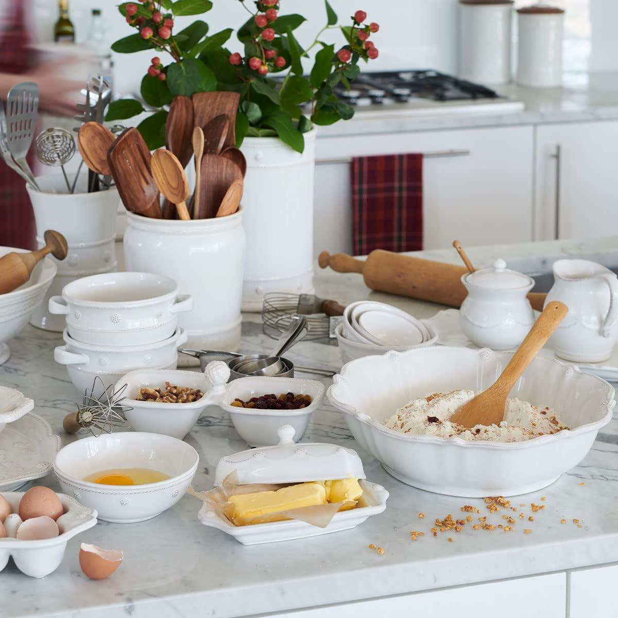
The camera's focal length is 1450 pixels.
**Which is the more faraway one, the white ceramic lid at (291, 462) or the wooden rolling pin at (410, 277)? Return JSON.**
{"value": "wooden rolling pin"}

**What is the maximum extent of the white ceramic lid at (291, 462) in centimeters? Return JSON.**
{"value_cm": 16}

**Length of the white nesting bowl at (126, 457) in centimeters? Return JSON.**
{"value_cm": 16}

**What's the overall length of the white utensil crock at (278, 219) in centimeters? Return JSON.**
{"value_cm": 27}

